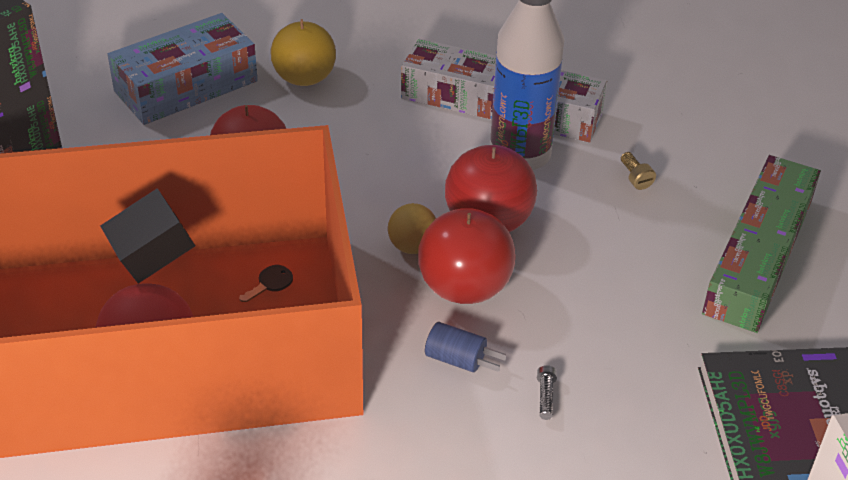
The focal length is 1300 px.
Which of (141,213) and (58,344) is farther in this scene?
(141,213)

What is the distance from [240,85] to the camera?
49.76 inches

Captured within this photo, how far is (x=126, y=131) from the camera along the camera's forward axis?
1.215 metres

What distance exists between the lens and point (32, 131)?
3.701 feet

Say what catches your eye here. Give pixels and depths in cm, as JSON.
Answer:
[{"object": "bolt", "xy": [546, 390], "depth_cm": 98.3}, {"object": "plug", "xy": [460, 348], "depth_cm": 99.6}]

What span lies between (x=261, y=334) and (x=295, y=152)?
199 mm

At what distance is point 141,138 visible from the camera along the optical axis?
1.208m

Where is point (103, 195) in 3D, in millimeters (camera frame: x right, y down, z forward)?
(-257, -36, 1041)

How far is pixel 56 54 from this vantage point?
4.266 feet

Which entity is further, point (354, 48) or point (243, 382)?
point (354, 48)

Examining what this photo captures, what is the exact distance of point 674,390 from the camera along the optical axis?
1001mm

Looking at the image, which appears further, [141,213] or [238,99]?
[238,99]

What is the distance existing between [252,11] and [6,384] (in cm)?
59.1

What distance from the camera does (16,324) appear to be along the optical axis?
1.032 meters

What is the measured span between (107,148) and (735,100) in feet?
2.007

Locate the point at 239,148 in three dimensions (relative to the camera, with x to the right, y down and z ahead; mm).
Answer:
(-146, -73, 1032)

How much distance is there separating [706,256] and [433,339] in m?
0.265

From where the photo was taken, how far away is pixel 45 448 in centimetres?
94.2
